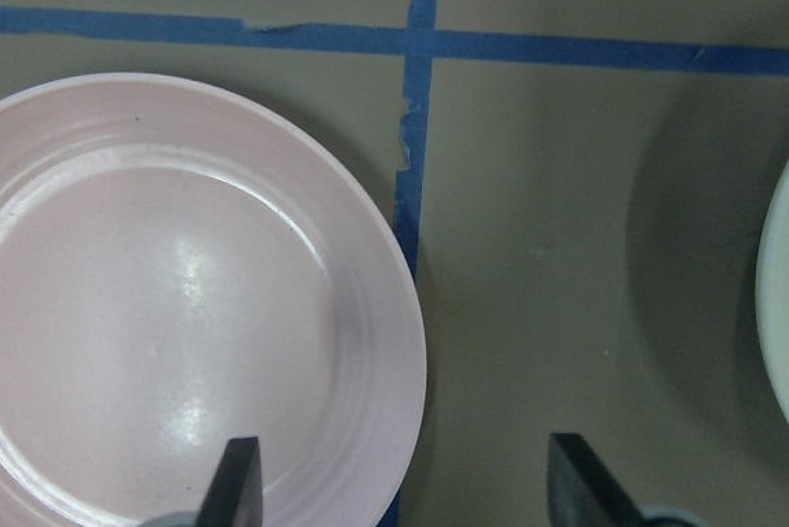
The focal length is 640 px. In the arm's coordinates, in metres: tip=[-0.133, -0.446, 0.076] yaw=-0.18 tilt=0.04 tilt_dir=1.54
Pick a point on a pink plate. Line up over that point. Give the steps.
Pink plate: at (151, 277)
Where the gripper would land: (389, 375)
Offset right in the picture ~ -0.090 m
Offset up in the picture ~ 0.036 m
Picture right, in the arm's axes = (cos(yaw), sin(yaw)) = (cos(-0.18), sin(-0.18)) = (0.984, -0.179)
Picture up, in the arm's axes = (-sin(yaw), cos(yaw)) = (0.179, 0.984)
Move = offset right * picture right + offset up * picture up = -0.090 * (0.984, -0.179) + 0.036 * (0.179, 0.984) = (-0.082, 0.052) m
New position = tip + move = (-0.133, -0.446) + (-0.082, 0.052) = (-0.215, -0.394) m
Length of the move = sqrt((-0.082)**2 + 0.052**2) = 0.097 m
Lined up already (within 0.02 m)? 0.097 >= 0.02, so no
